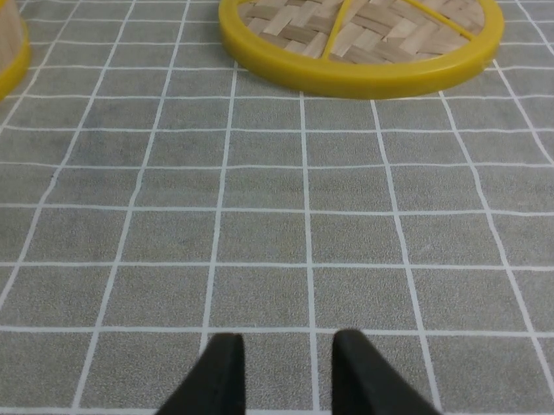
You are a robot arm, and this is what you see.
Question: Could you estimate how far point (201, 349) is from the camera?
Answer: Seen from the camera, point (201, 349) lies at a depth of 10 inches.

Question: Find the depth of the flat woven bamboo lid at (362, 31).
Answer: In camera coordinates, the flat woven bamboo lid at (362, 31) has a depth of 17 inches.

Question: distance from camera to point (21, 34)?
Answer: The range from the camera to point (21, 34) is 18 inches.

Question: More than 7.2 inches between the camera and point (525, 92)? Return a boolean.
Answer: true

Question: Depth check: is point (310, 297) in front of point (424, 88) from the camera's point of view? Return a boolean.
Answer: true

